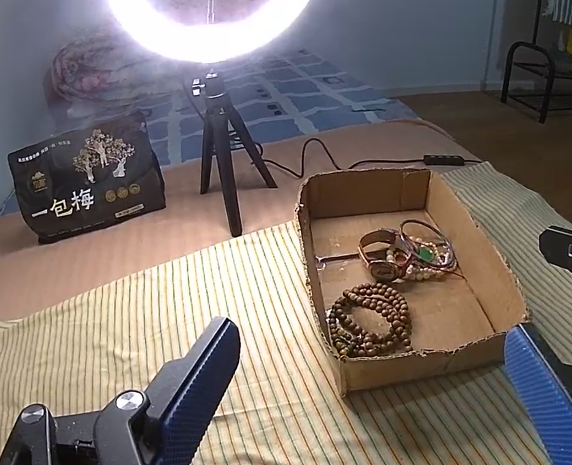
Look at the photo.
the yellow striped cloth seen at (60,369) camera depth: 13.0 in
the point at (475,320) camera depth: 12.5 in
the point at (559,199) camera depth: 39.9 in
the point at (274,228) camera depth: 19.0 in
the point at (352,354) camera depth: 12.2 in
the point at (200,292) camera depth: 15.9 in
